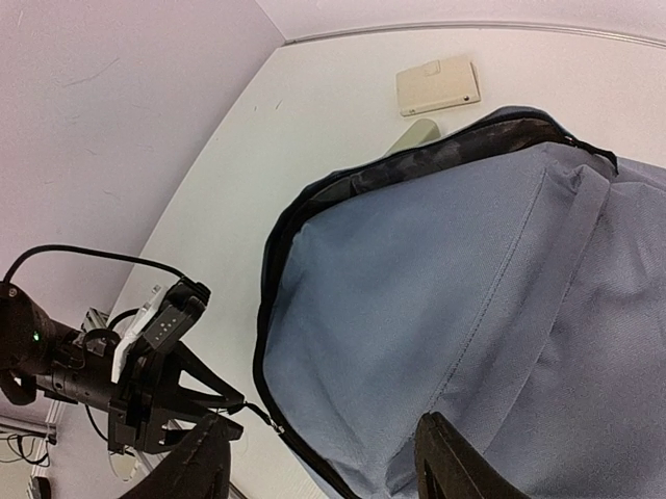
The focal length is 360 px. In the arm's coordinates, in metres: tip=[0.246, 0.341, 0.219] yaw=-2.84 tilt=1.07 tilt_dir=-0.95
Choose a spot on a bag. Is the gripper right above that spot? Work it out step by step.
Bag: pixel (472, 276)
Spot straight below the gripper: (457, 426)
Gap right in the image ≈ 0.037 m
Gap up in the image ≈ 0.087 m
Image right, in the arm's axes = (cos(yaw), sin(yaw)) = (cos(-2.84), sin(-2.84)) = (-0.955, -0.297)
Image up, in the arm's axes = (-sin(yaw), cos(yaw)) = (0.297, -0.955)
Move = gap right × image right + gap up × image up = 0.037 × (-0.955, -0.297) + 0.087 × (0.297, -0.955) = (-0.009, -0.094) m
Target = tip + move = (0.246, 0.341) + (-0.009, -0.094) = (0.237, 0.247) m
Length of the move = √((-0.009)² + (-0.094)²) = 0.094 m
Lined up (within 0.02 m)? 0.094 ≥ 0.02, so no
